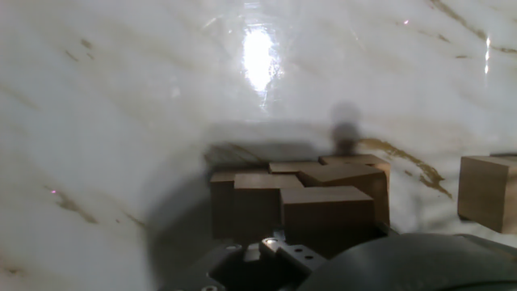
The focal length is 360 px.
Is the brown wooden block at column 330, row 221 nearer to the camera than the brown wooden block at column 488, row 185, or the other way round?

the brown wooden block at column 330, row 221

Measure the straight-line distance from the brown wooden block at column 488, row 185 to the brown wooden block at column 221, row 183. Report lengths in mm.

229 millimetres

